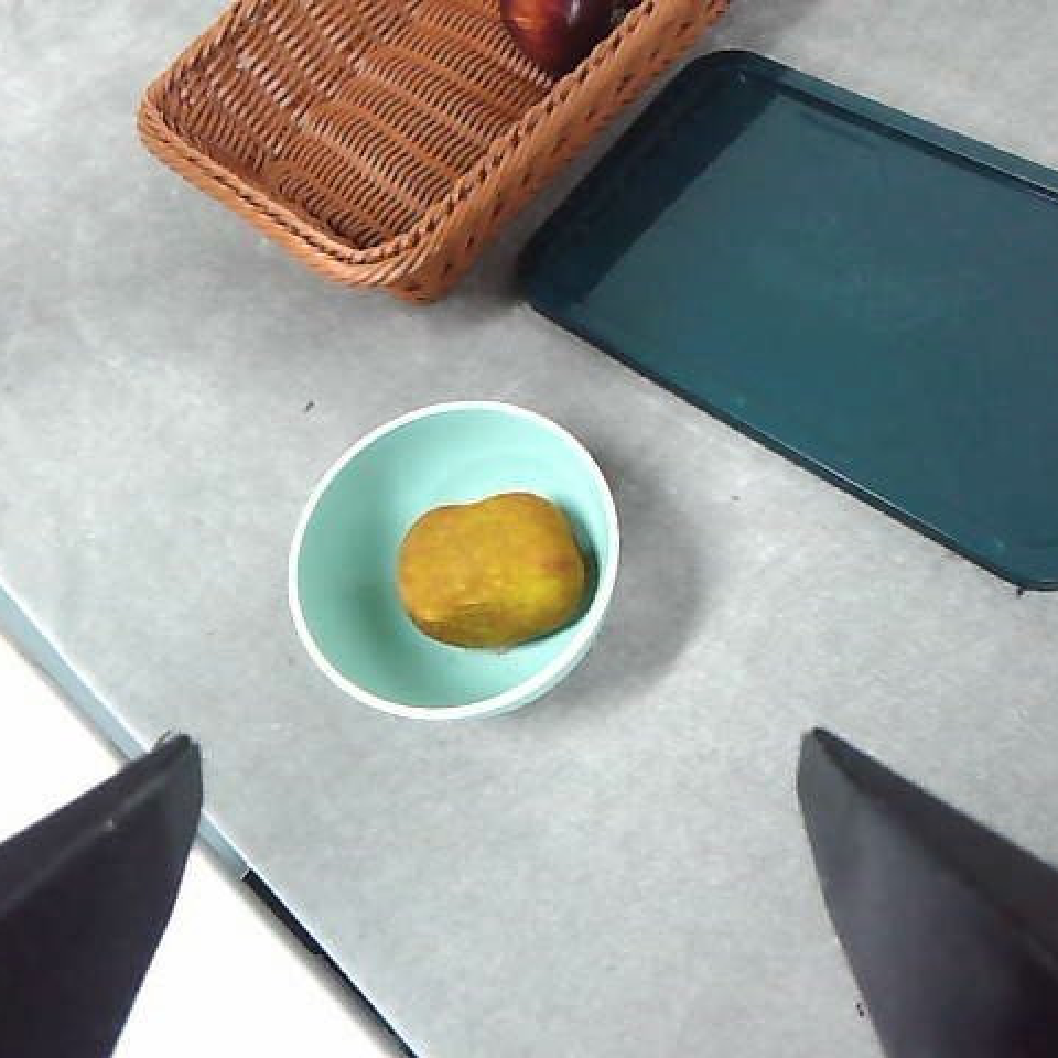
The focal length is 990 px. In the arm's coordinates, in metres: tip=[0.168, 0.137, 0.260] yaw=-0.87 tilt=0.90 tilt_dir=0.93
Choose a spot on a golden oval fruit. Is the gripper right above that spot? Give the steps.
Golden oval fruit: pixel (492, 569)
Where the gripper would land: (695, 954)
Error right in the picture ≈ -0.056 m
Error up in the picture ≈ 0.120 m
Picture right, in the arm's axes = (cos(yaw), sin(yaw)) = (cos(-0.87), sin(-0.87)) = (0.645, -0.764)
Picture up, in the arm's axes = (-sin(yaw), cos(yaw)) = (0.764, 0.645)
Move = error right * picture right + error up * picture up = -0.056 * (0.645, -0.764) + 0.120 * (0.764, 0.645) = (0.056, 0.120) m
Target = tip + move = (0.168, 0.137) + (0.056, 0.120) = (0.224, 0.257) m
Length of the move = sqrt(0.056^2 + 0.120^2) = 0.132 m
Lined up (within 0.02 m)? 0.132 >= 0.02, so no
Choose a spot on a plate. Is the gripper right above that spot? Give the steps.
Plate: pixel (856, 311)
Where the gripper would land: (695, 954)
Error right in the picture ≈ 0.085 m
Error up in the picture ≈ 0.239 m
Picture right, in the arm's axes = (cos(yaw), sin(yaw)) = (cos(-0.87), sin(-0.87)) = (0.645, -0.764)
Picture up, in the arm's axes = (-sin(yaw), cos(yaw)) = (0.764, 0.645)
Move = error right * picture right + error up * picture up = 0.085 * (0.645, -0.764) + 0.239 * (0.764, 0.645) = (0.237, 0.089) m
Target = tip + move = (0.168, 0.137) + (0.237, 0.089) = (0.405, 0.226) m
Length of the move = sqrt(0.237^2 + 0.089^2) = 0.253 m
Lined up (within 0.02 m)? 0.253 >= 0.02, so no
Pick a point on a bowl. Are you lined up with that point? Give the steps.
Bowl: pixel (329, 640)
Where the gripper would land: (695, 954)
Error right in the picture ≈ -0.119 m
Error up in the picture ≈ 0.101 m
Picture right, in the arm's axes = (cos(yaw), sin(yaw)) = (cos(-0.87), sin(-0.87)) = (0.645, -0.764)
Picture up, in the arm's axes = (-sin(yaw), cos(yaw)) = (0.764, 0.645)
Move = error right * picture right + error up * picture up = -0.119 * (0.645, -0.764) + 0.101 * (0.764, 0.645) = (0.000, 0.156) m
Target = tip + move = (0.168, 0.137) + (0.000, 0.156) = (0.168, 0.293) m
Length of the move = sqrt(0.000^2 + 0.156^2) = 0.156 m
Lined up (within 0.02 m)? 0.156 >= 0.02, so no
